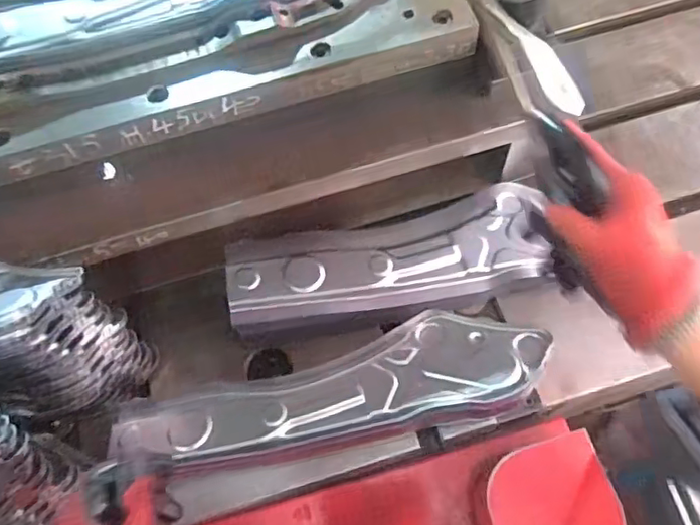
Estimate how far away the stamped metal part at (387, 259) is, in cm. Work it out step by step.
Opposite edges: (228, 307), (543, 237)
Actual size ≈ 36.5 cm
Apparent size = √((543 − 228)² + (307 − 237)²) = 323 px
Focal length ≈ 600 px
Depth = focal length × actual size / apparent size = 600 × 36.5 / 323 = 67.8 cm
